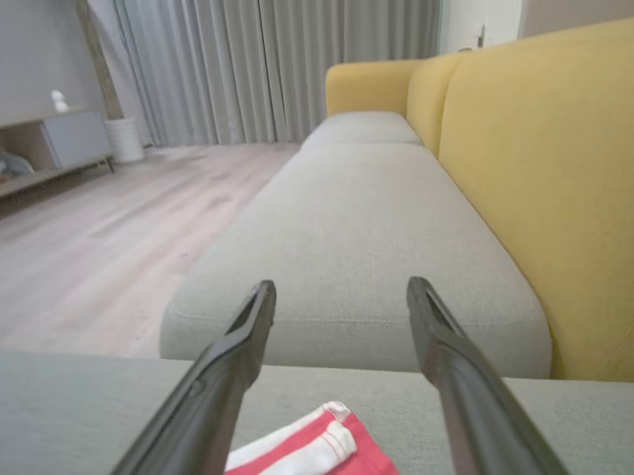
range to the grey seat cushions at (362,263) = 19 inches.
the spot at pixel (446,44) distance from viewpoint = 101 inches.
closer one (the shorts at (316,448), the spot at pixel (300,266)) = The shorts at (316,448).
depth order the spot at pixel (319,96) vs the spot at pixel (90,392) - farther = The spot at pixel (319,96).
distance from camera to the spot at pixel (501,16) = 58 inches.
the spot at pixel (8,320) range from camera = 42 inches.
